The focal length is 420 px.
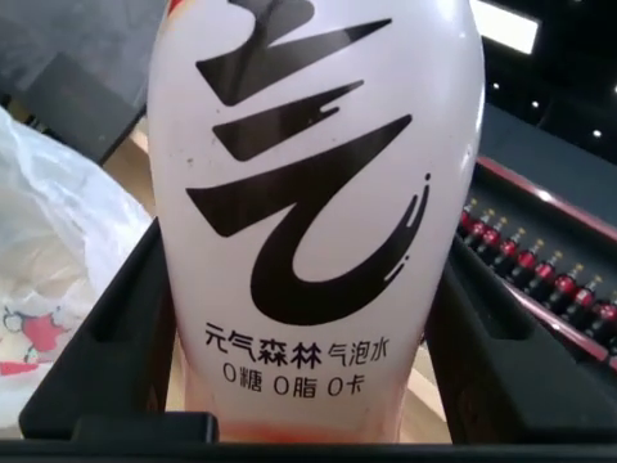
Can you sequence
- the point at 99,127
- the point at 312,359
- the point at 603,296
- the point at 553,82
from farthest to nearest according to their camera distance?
the point at 553,82
the point at 603,296
the point at 99,127
the point at 312,359

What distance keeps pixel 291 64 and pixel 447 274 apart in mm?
59

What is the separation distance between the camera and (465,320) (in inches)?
3.37

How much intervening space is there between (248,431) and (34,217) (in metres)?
0.437

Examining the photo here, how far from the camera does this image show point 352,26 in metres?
0.063

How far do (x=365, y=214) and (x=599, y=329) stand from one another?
196.3 centimetres

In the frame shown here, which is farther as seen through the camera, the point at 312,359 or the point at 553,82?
the point at 553,82

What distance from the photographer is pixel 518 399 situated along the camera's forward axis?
0.230 feet

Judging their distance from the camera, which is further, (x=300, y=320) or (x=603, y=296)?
(x=603, y=296)

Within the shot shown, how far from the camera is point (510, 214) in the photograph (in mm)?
1969

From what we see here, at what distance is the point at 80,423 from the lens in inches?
2.28

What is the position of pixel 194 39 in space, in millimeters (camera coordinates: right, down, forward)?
(-18, -30, 64)

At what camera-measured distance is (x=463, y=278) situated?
97mm

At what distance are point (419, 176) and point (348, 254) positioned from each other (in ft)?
0.056

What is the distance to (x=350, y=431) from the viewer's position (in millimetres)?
91

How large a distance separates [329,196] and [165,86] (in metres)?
0.033

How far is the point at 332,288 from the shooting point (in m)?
0.075

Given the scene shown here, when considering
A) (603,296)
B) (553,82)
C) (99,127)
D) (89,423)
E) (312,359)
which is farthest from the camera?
(553,82)

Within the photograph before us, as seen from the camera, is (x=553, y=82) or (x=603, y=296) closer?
(x=603, y=296)

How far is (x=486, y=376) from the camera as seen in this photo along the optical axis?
0.077 metres

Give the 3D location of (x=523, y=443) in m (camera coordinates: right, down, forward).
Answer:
(0.032, 0.032, 0.067)

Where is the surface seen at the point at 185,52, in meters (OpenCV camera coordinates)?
(-0.019, -0.028, 0.065)

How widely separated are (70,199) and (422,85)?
406mm
